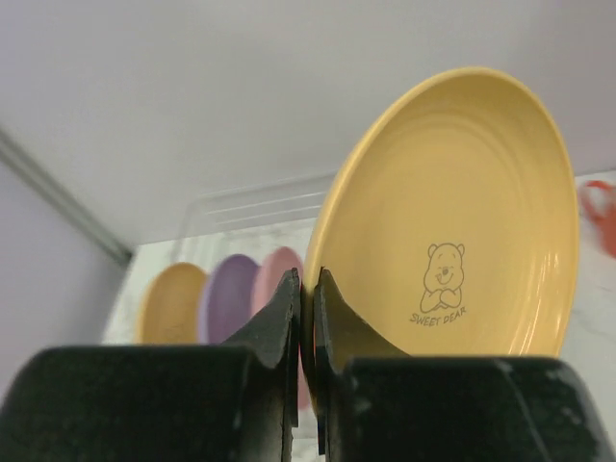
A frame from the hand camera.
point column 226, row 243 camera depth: 74.0 cm.
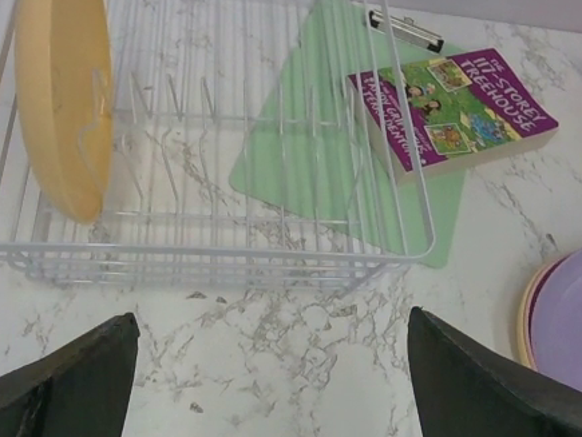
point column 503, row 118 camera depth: 56.6 cm.
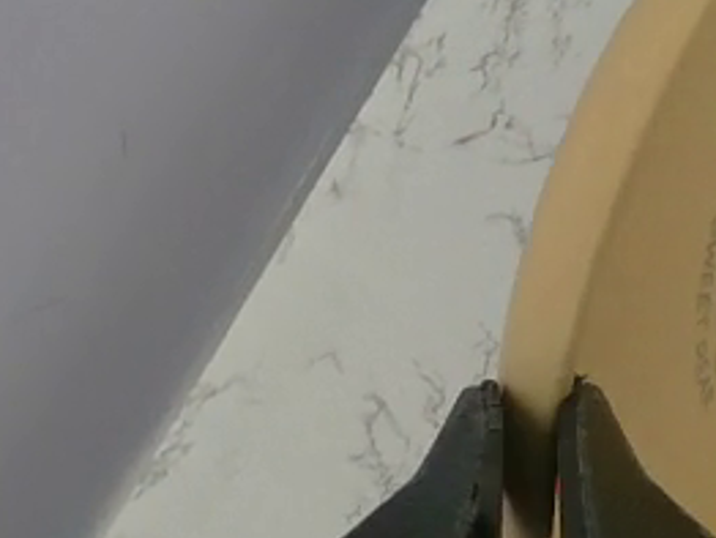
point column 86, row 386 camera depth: 47.1 cm.
